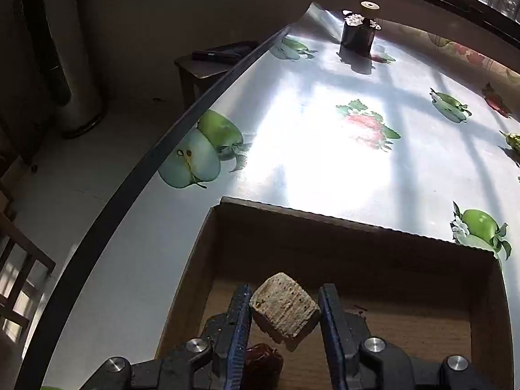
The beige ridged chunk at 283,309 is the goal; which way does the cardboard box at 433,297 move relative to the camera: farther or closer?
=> Closer.
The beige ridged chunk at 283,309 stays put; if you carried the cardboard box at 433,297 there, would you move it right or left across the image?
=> Left.
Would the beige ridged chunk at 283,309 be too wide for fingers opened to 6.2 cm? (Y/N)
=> N.
